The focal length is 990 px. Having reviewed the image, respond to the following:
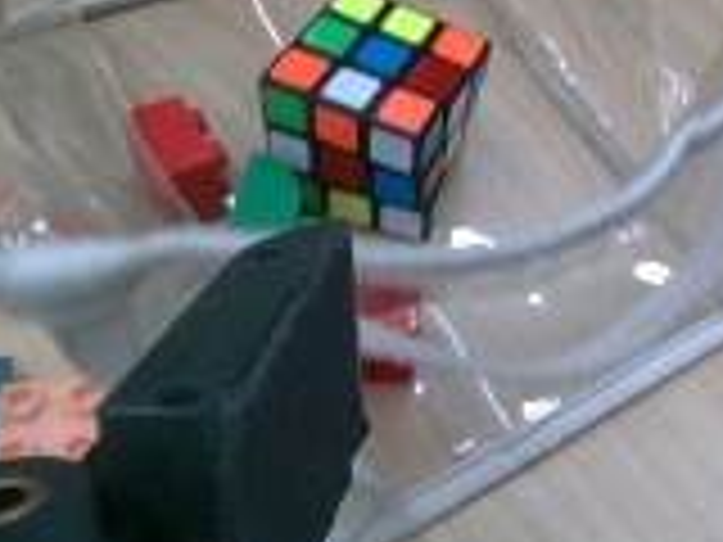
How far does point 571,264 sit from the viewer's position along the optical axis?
13.70 inches

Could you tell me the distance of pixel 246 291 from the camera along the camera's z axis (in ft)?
0.280

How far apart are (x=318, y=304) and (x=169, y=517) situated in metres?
0.021

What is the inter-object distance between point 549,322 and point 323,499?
0.840 feet

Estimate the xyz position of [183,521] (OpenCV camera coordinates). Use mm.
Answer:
(-11, 17, 71)

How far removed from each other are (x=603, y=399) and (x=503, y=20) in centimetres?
18.3

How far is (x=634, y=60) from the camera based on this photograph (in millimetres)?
404

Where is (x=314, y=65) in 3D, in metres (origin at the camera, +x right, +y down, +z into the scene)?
(-0.014, -0.065, 0.317)

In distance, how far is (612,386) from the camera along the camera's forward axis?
31.6 cm

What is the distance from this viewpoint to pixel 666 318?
12.94 inches

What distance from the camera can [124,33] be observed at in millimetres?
402

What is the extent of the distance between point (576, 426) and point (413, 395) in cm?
5.2

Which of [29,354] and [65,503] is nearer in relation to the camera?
[65,503]

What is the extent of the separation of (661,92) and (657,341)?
4.82 inches

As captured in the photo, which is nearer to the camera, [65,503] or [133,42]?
[65,503]

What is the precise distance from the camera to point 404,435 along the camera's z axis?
311 mm

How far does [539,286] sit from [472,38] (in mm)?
89

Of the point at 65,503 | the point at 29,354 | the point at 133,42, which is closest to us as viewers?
the point at 65,503

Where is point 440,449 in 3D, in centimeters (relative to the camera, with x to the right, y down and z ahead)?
(2.5, 5.5, 30.8)

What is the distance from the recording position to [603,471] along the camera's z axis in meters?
0.304

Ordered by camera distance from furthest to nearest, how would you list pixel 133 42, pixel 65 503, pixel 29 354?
pixel 133 42 > pixel 29 354 > pixel 65 503

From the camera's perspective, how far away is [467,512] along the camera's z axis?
0.297m
